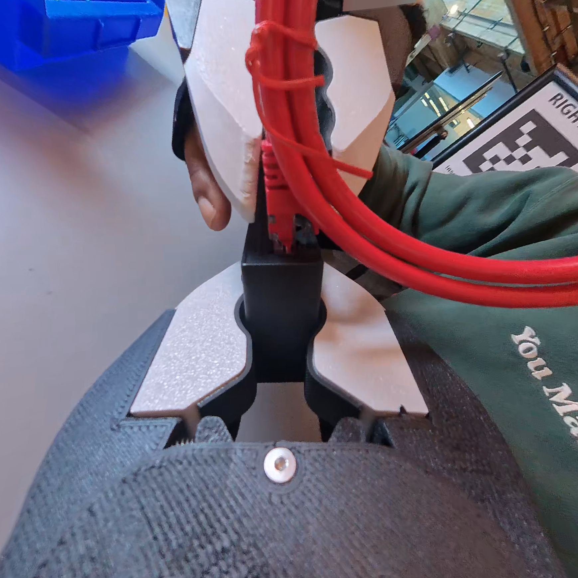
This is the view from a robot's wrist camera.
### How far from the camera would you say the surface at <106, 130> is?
21.1cm

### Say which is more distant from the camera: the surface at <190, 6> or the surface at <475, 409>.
the surface at <190, 6>

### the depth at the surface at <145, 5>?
26.1cm

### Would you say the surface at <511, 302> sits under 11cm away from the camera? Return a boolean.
true

